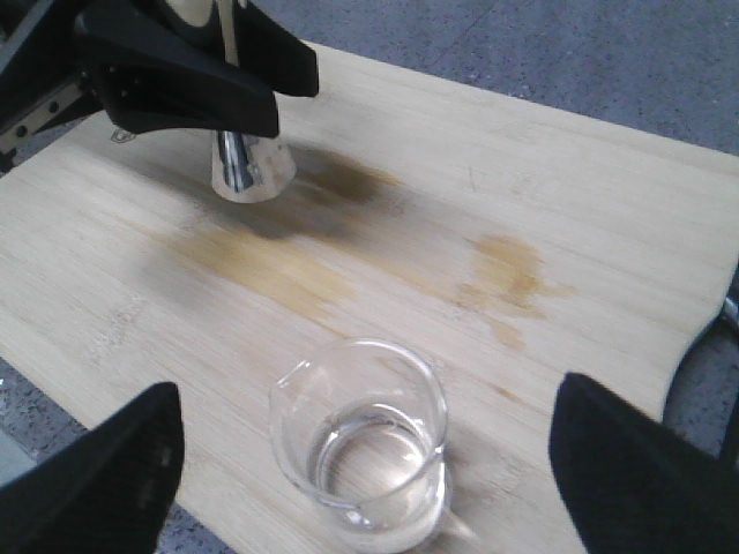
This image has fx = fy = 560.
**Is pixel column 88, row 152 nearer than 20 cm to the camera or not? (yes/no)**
no

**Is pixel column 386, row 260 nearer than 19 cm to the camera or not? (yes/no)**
no

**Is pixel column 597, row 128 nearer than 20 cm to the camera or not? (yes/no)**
no

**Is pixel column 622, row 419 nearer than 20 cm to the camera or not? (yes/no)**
yes

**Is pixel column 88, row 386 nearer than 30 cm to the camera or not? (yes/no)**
yes

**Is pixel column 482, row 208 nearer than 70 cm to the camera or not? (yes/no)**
yes

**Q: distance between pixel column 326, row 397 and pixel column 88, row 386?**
about 10.7 cm

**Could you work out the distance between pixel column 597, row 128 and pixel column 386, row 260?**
about 14.3 cm

